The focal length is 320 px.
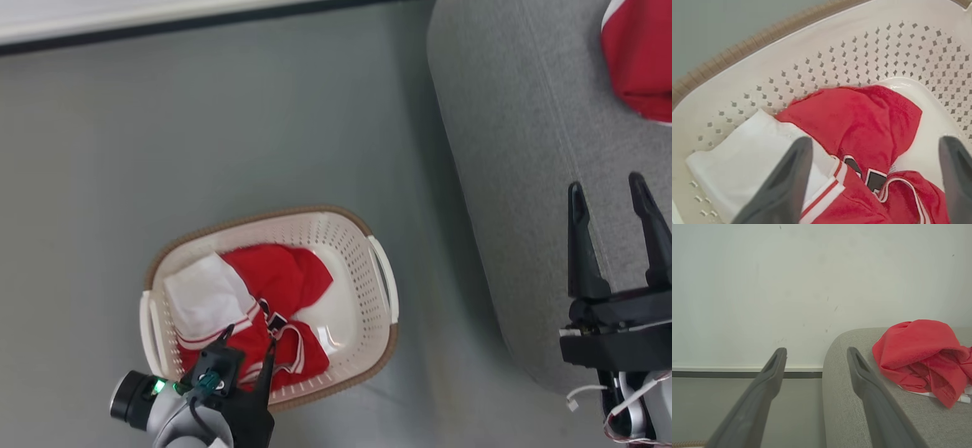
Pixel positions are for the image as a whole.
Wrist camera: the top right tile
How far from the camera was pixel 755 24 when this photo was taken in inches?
17.76

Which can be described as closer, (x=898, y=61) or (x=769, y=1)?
(x=898, y=61)

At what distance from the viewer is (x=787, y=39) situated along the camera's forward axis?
285mm

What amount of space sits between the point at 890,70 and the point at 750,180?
20.4 cm

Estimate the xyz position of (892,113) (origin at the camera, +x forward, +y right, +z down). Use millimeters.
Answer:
(360, 83, 1)

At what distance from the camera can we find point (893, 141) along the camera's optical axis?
35.1 cm

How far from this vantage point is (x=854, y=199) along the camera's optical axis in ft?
0.950

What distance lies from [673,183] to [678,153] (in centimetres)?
3.0

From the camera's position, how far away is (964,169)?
9.2cm

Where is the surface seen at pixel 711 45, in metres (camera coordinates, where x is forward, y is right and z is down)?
(0.443, -0.140, -0.086)

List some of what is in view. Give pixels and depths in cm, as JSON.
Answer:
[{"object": "cream basket", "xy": [927, 50], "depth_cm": 34.4}]

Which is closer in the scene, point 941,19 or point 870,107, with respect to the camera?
point 941,19

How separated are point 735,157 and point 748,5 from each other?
9.65 inches

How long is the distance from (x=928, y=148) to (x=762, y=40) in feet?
0.717

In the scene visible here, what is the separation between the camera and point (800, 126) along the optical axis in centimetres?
34.2

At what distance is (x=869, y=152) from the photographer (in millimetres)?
340

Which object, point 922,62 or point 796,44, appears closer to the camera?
point 796,44

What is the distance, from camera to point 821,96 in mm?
357
